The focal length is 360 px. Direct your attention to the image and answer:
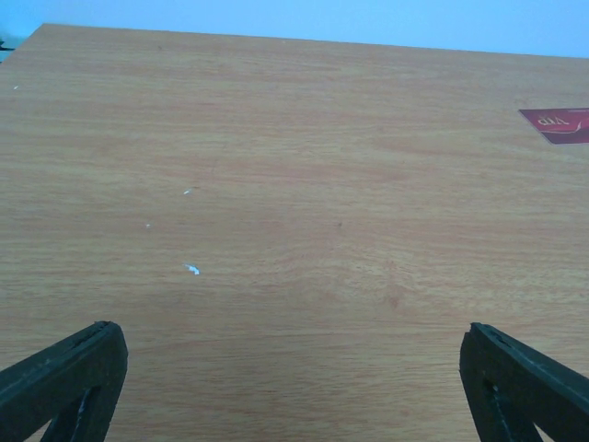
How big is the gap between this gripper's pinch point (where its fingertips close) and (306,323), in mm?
91

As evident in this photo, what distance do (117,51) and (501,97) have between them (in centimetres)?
39.1

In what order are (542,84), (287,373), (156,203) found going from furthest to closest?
(542,84) > (156,203) > (287,373)

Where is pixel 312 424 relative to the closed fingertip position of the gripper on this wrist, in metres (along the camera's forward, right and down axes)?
(0.058, 0.008, 0.055)

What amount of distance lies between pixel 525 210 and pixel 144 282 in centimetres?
25.4

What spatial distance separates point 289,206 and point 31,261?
0.150 m

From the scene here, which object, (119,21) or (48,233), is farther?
(119,21)

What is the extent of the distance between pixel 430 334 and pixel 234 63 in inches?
12.11

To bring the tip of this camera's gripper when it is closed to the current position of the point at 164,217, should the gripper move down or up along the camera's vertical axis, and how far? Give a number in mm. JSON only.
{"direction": "up", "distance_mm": 34}

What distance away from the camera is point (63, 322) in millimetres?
175

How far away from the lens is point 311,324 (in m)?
0.184

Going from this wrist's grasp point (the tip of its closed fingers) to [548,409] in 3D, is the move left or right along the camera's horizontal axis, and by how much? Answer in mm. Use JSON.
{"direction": "right", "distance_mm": 45}

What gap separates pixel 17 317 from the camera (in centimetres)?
17.5

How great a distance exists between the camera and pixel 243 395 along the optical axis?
0.522 ft

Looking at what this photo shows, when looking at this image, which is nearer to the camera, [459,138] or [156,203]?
[156,203]

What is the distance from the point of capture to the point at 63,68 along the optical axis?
33.3 cm

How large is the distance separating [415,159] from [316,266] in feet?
0.433

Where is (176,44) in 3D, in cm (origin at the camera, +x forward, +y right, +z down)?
(38.2, -12.3, -18.6)

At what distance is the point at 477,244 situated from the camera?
0.228 meters

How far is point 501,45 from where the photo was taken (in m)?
0.423

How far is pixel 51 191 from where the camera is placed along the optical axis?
23.1 centimetres

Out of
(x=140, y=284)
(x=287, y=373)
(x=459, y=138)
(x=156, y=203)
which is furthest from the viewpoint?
(x=459, y=138)

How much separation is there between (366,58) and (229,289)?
313 millimetres

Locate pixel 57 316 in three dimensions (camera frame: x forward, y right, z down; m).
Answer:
(0.177, -0.116, 0.048)

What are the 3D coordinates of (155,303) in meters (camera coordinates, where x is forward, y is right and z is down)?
(0.185, -0.070, 0.044)

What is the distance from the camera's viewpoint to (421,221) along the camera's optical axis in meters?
0.238

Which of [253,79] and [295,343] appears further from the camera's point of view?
[253,79]
